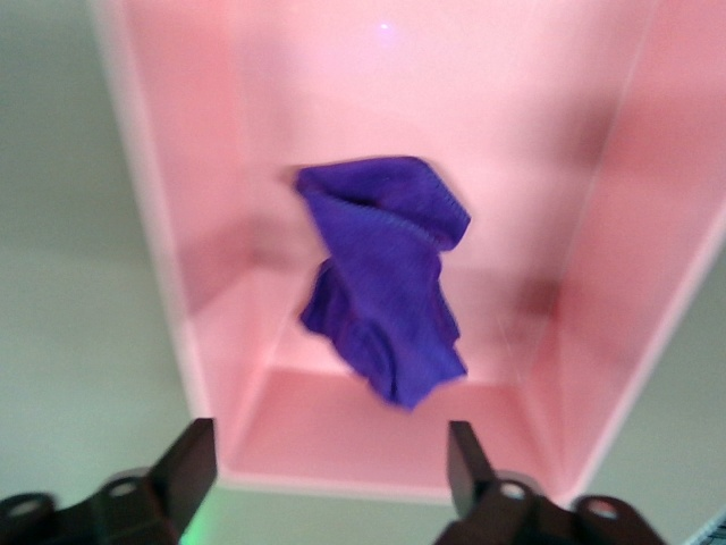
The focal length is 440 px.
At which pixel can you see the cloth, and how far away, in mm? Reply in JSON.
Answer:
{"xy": [386, 273], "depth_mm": 258}

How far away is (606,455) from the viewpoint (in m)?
0.411

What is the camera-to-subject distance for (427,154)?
269 millimetres

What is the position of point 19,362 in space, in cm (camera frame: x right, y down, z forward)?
(-30.3, 7.7, 38.0)

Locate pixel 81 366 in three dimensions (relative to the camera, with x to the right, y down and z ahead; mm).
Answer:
(-249, 80, 380)

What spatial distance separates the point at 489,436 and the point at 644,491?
23.7 centimetres

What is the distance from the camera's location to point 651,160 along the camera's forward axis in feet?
0.726

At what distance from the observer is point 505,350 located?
349 millimetres

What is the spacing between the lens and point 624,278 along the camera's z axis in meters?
0.239

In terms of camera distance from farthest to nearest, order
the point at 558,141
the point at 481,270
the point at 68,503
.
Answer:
the point at 68,503, the point at 481,270, the point at 558,141

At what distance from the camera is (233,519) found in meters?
0.505

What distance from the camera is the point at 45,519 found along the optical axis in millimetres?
98

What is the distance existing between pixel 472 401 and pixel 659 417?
6.85 inches

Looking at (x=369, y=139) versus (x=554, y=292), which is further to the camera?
(x=554, y=292)

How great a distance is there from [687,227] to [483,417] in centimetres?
20.6

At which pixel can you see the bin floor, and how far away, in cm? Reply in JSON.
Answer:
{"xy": [340, 438], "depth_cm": 31.8}

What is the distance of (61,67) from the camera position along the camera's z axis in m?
0.250

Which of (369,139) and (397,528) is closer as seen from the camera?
(369,139)

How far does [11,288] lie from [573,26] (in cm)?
42.3
